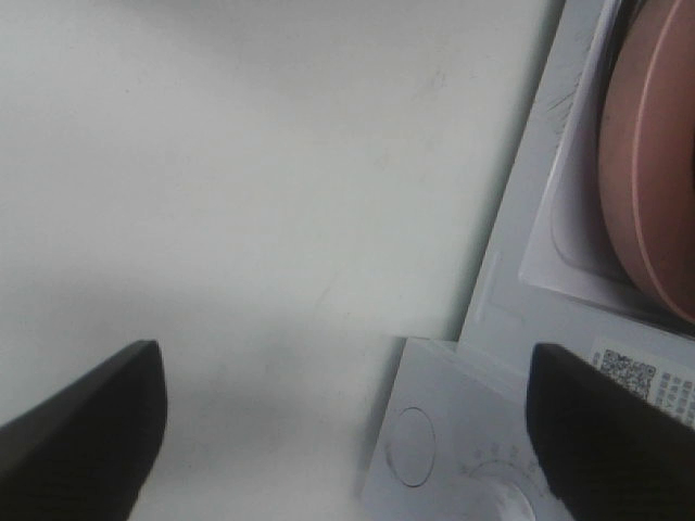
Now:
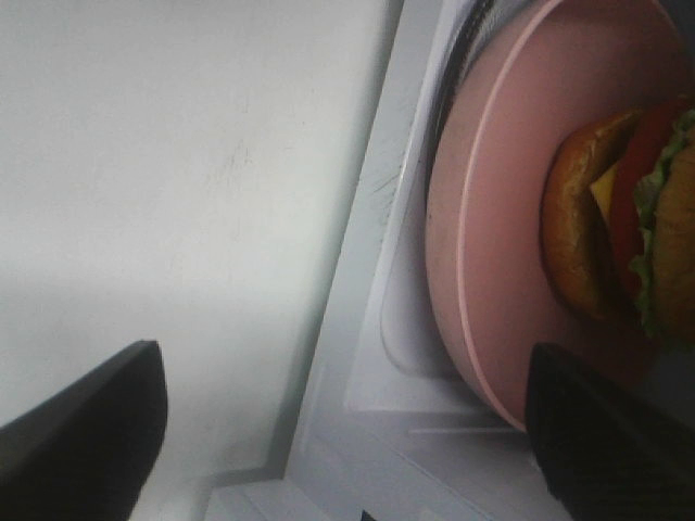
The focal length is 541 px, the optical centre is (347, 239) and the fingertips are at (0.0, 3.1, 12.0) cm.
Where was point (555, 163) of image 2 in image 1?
out of view
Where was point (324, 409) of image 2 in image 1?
[499, 284]
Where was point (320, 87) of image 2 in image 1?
[503, 27]
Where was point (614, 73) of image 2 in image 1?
out of view
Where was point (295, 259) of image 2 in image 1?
[473, 171]
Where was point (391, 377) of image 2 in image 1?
[558, 265]
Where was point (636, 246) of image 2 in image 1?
out of view
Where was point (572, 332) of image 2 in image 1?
out of view
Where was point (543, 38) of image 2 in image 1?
out of view
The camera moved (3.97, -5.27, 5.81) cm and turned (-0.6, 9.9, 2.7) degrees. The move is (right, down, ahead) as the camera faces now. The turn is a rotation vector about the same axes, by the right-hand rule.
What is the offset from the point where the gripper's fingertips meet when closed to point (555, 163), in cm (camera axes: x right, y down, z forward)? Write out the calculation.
Same point in image 1: out of view, so can't triangulate
Depth by eye ≈ 26.3 cm
Right of the camera = (x - centre x) × depth / focal length = (555 - 347) × 26.3 / 541 = 10.1 cm
Down from the camera = (y - centre y) × depth / focal length = (163 - 239) × 26.3 / 541 = -3.7 cm
From the fingertips = (right, down, depth) - fingertips = (10.1, -3.7, 26.3) - (0.0, 3.1, 12.0) = (10.1, -6.8, 14.3) cm
Between the fingers? no
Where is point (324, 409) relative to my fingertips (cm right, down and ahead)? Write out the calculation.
Same point in image 1: (499, 284)
Lens distortion: small
Corrected for the turn = (499, 284) rotated by (0.6, -9.9, -2.7) degrees = (404, 272)
Disparity in y = 272 - 409 = -137 px
Pixels from centre = 272 - 239 = 33 px
Depth = (focal length × move down - pixels from centre × move ahead) / disparity = (541 × (-5.27) - 33 × 5.81) / (-137) = (-2851.07 - 191.73) / (-137) = -3042.8 / (-137) = 22.2 cm
Right of the camera = (x - centre x) × depth / focal length = (324 - 347) × 22.2 / 541 = -0.9 cm
Down from the camera = (y - centre y) × depth / focal length = (409 - 239) × 22.2 / 541 = 7.0 cm
From the fingertips = (right, down, depth) - fingertips = (-0.9, 7.0, 22.2) - (0.0, 3.1, 12.0) = (-0.9, 3.9, 10.2) cm
Between the fingers? no
